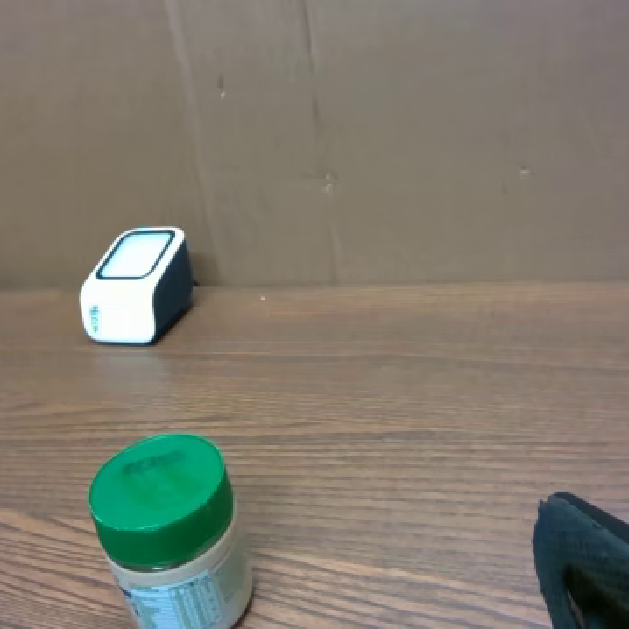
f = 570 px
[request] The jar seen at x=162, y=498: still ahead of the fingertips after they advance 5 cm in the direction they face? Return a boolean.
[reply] true
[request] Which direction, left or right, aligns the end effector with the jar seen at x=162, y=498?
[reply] Should be left.
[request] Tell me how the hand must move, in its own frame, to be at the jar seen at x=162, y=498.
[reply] Go 4.7 cm to the left, 11.1 cm down and 12.5 cm forward.
